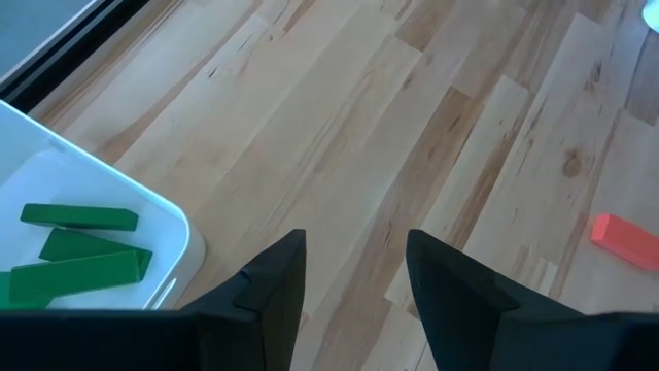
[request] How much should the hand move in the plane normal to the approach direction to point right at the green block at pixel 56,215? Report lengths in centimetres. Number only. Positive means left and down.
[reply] (22.7, 5.4)
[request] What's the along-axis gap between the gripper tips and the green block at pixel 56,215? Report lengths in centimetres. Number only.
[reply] 13.9
